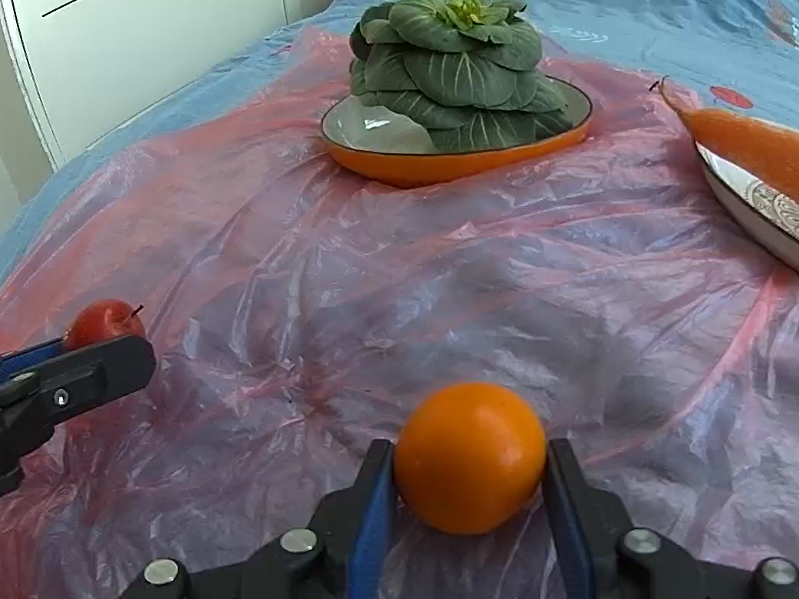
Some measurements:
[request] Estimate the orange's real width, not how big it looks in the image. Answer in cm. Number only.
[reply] 3.8
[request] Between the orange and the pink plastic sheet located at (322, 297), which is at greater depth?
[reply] pink plastic sheet
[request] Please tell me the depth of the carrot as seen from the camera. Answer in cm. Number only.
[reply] 20.5
